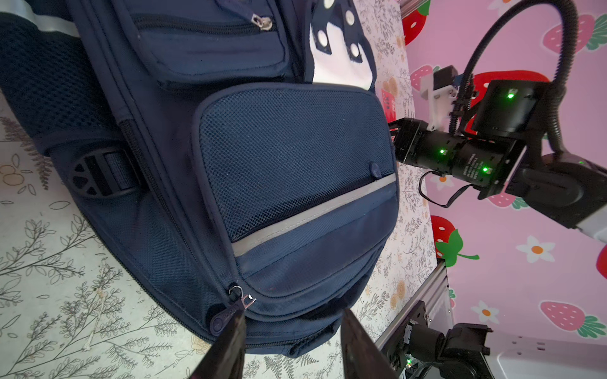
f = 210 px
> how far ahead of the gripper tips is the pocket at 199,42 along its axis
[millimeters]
128 mm
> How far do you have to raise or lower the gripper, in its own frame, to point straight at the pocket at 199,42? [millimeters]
up: 114 mm
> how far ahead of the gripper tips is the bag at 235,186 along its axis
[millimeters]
76 mm
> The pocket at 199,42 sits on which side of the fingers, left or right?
left
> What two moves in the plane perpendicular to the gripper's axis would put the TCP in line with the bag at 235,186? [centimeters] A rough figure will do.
left: 4 cm, up: 3 cm
